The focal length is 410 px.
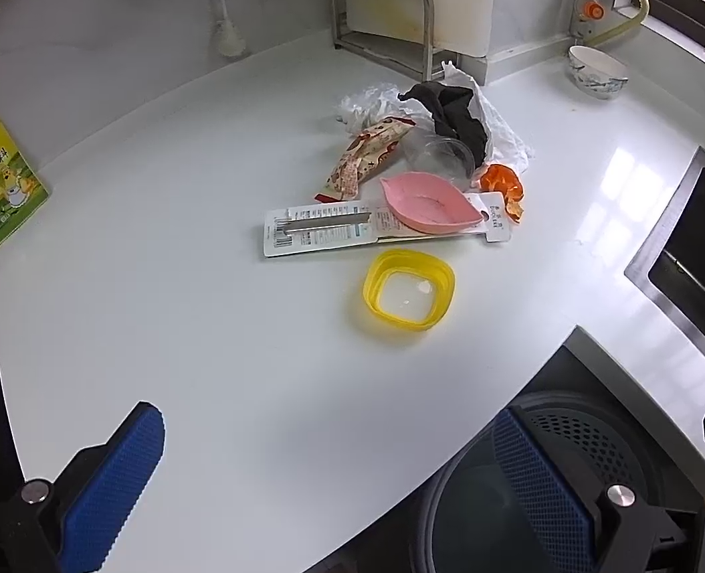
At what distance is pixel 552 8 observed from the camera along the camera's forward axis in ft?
1.804

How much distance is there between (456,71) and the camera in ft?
1.253

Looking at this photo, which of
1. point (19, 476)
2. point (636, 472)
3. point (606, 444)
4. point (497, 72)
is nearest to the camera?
point (19, 476)

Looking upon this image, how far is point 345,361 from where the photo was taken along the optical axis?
31.4cm

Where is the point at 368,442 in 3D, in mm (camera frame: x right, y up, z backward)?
(13, -111, -278)

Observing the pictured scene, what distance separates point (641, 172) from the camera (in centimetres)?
44.5

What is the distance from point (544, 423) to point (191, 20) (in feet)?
2.254

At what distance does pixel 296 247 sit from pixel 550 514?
32.3 centimetres

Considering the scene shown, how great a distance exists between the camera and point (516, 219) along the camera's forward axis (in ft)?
1.233

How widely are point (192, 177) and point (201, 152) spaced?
4.8 centimetres

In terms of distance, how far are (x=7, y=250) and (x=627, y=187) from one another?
816mm

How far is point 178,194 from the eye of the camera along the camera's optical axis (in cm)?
43.2

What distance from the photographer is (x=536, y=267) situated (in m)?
0.360

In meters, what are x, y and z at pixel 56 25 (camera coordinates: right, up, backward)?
(-0.369, 0.336, -0.338)

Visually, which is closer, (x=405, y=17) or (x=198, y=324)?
(x=198, y=324)

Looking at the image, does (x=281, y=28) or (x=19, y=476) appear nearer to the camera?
(x=19, y=476)

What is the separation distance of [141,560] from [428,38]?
652 millimetres

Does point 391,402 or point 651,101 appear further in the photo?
point 651,101

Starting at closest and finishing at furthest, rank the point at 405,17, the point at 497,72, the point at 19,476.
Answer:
1. the point at 19,476
2. the point at 405,17
3. the point at 497,72

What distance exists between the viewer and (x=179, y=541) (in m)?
0.233

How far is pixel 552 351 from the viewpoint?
12.27 inches

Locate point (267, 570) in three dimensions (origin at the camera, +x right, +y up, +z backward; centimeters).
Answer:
(-5.5, -19.3, -22.5)

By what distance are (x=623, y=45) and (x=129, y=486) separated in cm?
90.3
